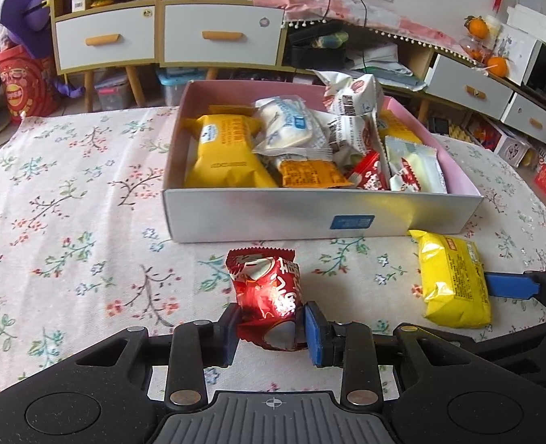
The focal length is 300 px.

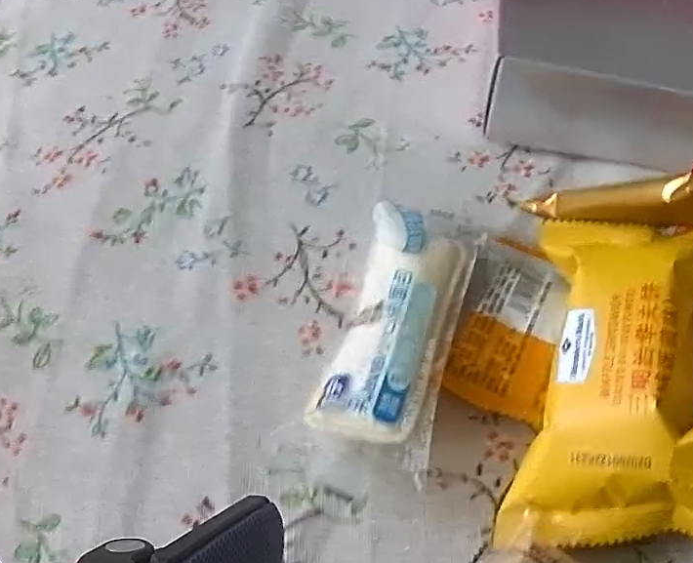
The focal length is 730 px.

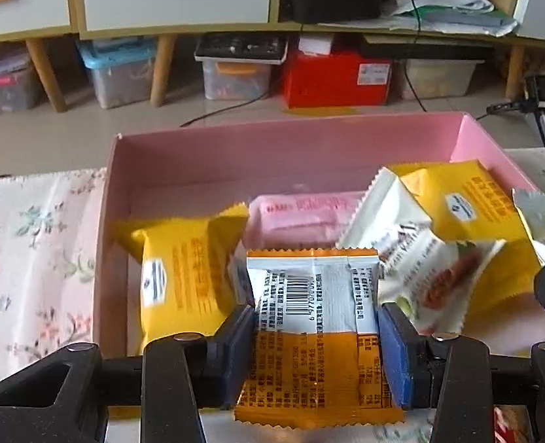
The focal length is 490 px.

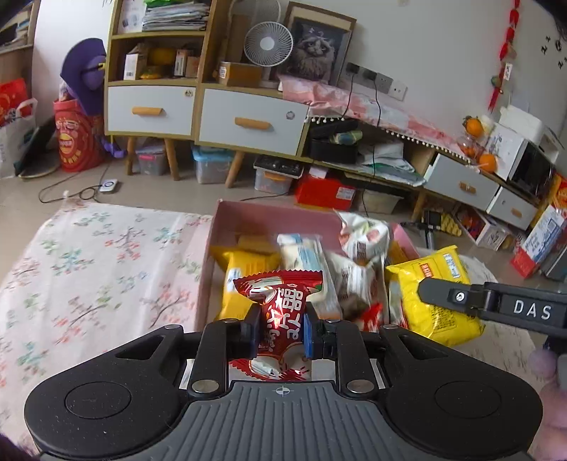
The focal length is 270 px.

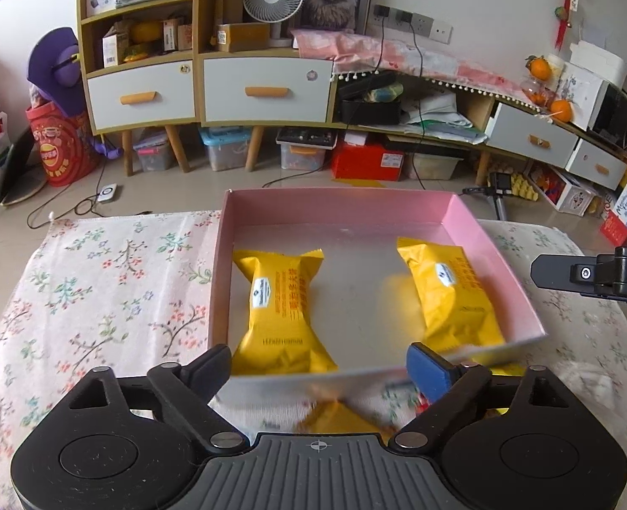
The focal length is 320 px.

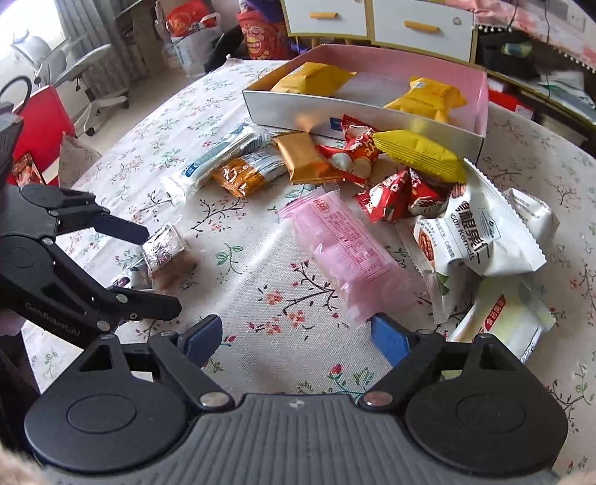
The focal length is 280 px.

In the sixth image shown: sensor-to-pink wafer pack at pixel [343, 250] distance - 6.1 inches
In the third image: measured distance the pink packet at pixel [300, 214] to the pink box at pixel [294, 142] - 3.0 inches
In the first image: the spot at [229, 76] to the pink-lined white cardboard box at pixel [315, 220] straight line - 36.3 inches
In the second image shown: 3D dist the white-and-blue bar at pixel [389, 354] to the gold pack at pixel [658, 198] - 3.9 inches
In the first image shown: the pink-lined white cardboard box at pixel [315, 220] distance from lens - 7.9 inches
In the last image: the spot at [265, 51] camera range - 44.5 inches
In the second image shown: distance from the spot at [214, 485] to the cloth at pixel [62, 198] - 6.1 inches
